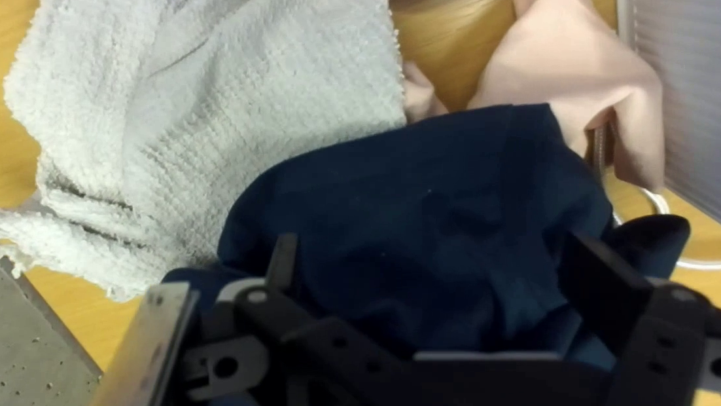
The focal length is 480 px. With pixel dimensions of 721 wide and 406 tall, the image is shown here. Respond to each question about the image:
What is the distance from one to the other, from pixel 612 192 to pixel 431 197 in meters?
0.149

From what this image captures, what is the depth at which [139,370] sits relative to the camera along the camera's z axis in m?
0.086

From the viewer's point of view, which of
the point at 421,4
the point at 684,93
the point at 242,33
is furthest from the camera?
the point at 421,4

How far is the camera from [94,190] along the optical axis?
22.6 centimetres

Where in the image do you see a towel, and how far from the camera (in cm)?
[211, 114], 18.8 cm

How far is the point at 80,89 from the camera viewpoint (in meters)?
0.198

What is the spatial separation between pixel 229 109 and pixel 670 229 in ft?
0.599

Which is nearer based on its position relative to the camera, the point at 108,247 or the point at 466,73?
the point at 108,247

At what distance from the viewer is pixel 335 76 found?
0.180 metres

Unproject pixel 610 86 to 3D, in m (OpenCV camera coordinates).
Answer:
(0.102, -0.048, 0.199)

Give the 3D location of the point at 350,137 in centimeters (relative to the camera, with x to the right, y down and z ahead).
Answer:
(-0.4, -2.5, 18.4)

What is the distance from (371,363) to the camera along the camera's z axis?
8.3 centimetres

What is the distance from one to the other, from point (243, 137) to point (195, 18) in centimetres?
4.9

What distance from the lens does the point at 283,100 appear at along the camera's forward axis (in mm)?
184

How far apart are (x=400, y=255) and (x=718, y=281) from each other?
23.9 centimetres

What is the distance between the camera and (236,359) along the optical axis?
0.095 metres

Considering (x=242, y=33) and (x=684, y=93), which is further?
(x=684, y=93)

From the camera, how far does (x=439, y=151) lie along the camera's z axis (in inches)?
6.98
